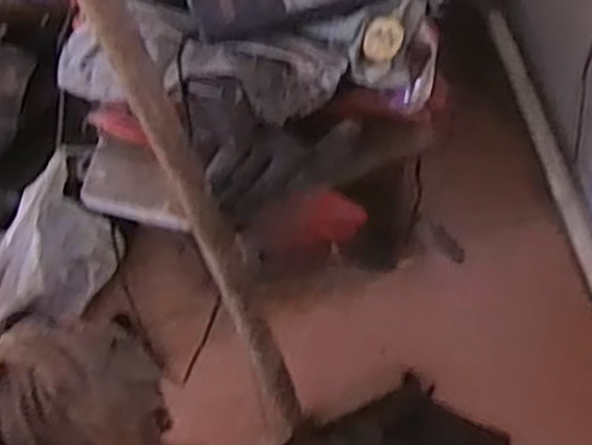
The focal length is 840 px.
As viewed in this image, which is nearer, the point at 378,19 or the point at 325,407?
the point at 378,19

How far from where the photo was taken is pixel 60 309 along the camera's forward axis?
1.39m

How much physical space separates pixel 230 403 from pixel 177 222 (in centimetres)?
48.4

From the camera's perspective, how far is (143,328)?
1435 millimetres

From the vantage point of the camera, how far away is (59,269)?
1.37 m

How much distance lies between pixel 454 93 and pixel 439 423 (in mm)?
602

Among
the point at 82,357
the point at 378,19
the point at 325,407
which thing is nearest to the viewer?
the point at 82,357

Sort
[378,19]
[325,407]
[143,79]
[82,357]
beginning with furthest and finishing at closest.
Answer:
1. [325,407]
2. [378,19]
3. [143,79]
4. [82,357]

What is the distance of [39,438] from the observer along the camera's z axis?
53.7 cm

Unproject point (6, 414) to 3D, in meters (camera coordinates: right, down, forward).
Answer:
(-0.179, 0.116, 0.537)

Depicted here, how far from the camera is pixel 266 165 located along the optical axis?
36.42 inches

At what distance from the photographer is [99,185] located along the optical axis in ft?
3.06

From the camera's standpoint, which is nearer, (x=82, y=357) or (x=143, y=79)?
(x=82, y=357)

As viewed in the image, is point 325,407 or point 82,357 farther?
point 325,407

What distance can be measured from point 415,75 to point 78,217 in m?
0.72

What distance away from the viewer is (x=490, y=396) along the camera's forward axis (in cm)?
143.2

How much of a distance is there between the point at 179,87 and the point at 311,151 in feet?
0.52

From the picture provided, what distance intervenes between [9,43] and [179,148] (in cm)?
79.6

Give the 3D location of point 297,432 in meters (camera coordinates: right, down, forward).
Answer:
(0.003, 0.320, 1.332)

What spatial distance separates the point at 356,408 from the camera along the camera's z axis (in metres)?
1.36

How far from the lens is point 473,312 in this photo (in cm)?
145.1

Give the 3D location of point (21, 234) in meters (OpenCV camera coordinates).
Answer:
(-0.430, 0.015, 1.330)

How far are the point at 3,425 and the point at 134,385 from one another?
0.287 ft
